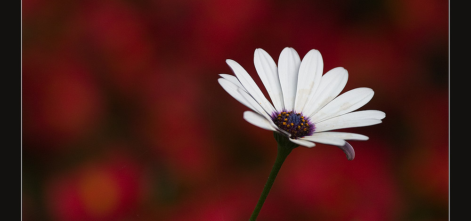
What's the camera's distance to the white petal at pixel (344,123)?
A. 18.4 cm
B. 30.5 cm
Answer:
A
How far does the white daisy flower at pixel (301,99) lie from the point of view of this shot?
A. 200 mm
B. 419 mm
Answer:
A
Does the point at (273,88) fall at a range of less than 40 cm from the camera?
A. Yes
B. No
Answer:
A
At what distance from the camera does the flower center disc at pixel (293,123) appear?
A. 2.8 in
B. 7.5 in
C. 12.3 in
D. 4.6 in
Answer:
B
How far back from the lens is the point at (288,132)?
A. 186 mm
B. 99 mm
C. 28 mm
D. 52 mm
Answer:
A
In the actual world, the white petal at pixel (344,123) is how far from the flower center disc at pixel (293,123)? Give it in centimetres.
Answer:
1.7 cm
